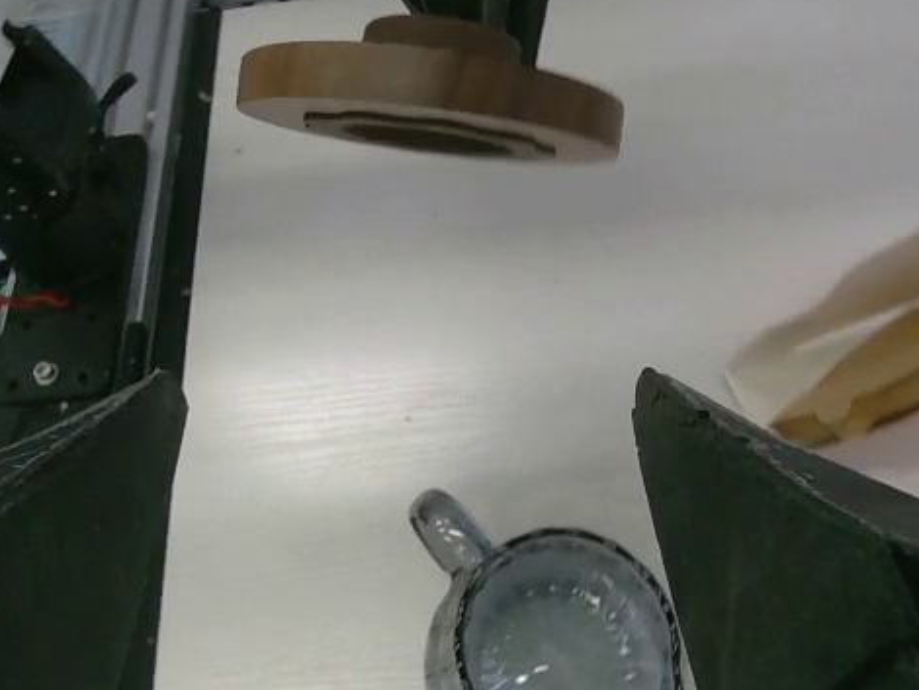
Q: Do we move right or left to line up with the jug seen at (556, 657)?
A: Right.
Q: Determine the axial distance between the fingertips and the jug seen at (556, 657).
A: About 0.4 inches.
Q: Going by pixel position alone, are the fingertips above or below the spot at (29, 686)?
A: Above.
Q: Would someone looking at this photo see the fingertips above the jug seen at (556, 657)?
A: Yes.
